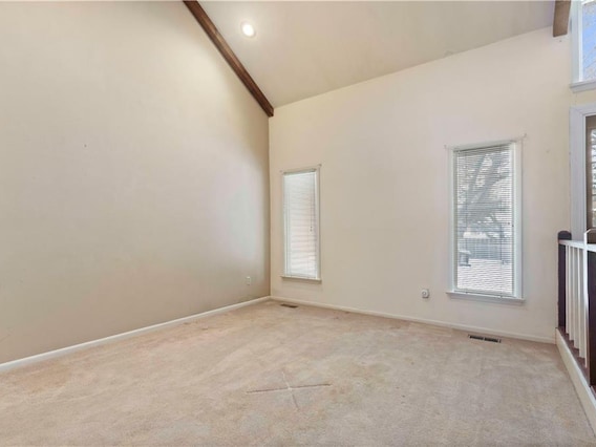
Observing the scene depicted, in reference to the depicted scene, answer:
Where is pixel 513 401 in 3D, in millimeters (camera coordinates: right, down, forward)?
(1410, 1162, 2145)

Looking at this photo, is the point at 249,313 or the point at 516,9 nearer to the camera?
the point at 516,9

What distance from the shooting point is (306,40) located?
419cm

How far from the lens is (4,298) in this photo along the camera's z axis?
2744 millimetres

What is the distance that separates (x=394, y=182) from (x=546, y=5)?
2.16 m

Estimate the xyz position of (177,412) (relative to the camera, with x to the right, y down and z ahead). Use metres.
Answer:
(-0.74, 1.17, 2.04)

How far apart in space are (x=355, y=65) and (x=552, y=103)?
2200 mm

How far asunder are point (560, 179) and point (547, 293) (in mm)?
1112

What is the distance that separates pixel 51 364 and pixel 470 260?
4178mm

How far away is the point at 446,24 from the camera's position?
3.49 m

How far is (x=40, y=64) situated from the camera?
2949 mm

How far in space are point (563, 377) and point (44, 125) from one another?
4.75 m

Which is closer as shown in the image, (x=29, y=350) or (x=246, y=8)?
(x=29, y=350)

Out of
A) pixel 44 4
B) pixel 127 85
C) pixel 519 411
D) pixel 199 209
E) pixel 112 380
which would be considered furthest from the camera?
pixel 199 209

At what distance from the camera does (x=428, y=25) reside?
356 cm

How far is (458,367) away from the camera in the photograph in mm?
2662

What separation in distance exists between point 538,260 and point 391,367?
191 centimetres

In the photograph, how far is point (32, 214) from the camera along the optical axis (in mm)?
2886

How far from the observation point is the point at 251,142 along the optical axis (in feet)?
16.7

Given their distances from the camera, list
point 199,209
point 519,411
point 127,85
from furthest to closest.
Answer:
1. point 199,209
2. point 127,85
3. point 519,411

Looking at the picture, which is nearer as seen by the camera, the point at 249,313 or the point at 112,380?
the point at 112,380

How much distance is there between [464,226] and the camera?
3.68m

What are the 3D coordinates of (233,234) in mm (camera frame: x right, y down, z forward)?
(-929, 159, 4752)
